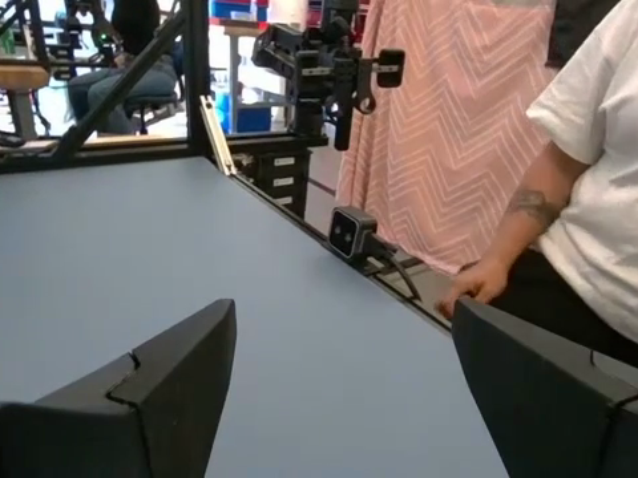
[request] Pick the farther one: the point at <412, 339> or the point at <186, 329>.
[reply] the point at <412, 339>
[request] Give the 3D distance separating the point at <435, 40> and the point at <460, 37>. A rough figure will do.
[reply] 12 cm
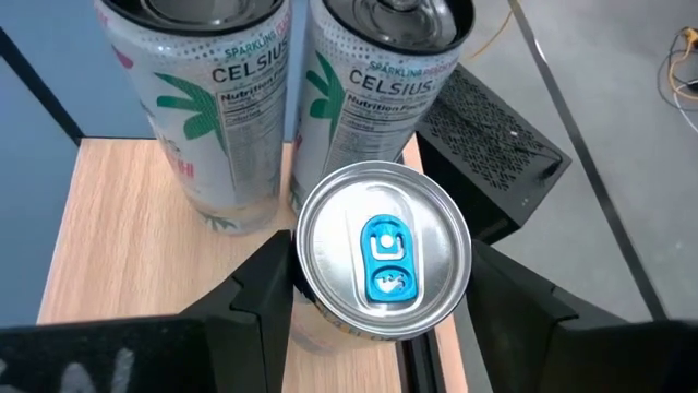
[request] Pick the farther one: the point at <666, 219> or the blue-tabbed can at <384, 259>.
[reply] the point at <666, 219>
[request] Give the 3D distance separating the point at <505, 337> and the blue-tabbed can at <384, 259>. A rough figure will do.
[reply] 4 cm
